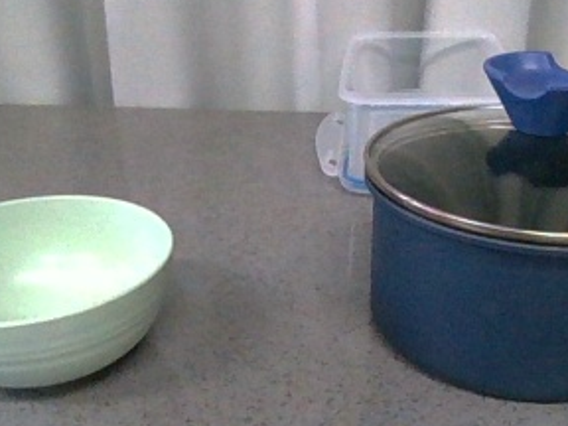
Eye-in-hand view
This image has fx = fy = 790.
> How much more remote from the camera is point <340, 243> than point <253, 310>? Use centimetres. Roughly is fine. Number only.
7
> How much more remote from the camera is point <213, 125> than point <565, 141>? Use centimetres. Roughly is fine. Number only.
36
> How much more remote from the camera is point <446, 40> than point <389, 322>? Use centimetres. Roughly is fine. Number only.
34
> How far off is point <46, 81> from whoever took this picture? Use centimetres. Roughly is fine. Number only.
81
